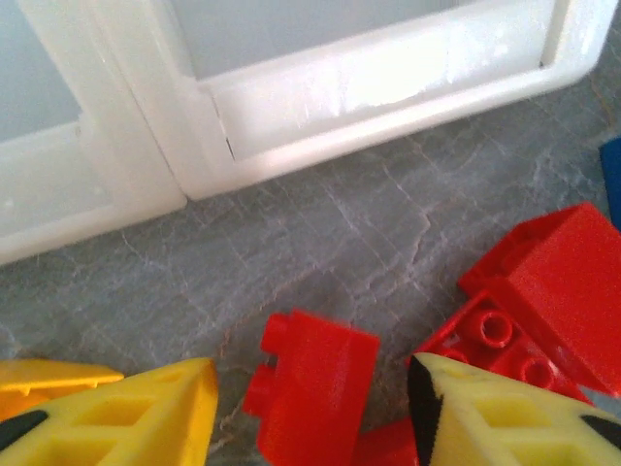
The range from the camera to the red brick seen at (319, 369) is nine centimetres.
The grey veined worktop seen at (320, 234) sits thirteen centimetres from the camera.
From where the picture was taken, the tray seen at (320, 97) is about nine centimetres away.
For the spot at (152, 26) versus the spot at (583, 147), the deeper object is the spot at (583, 147).
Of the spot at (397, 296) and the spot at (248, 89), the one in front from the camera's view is the spot at (248, 89).
